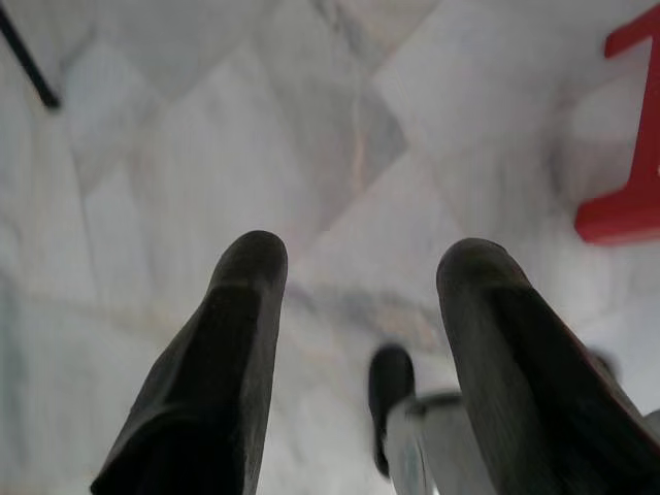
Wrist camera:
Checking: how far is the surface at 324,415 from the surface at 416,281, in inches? ~10.0in
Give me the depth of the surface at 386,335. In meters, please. 0.659m, roughly.
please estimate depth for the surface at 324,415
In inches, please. Around 25.8in.
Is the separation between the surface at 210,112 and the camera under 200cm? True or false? true
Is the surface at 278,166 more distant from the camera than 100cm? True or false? false
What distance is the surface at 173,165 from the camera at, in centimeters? 69.9cm from the camera.
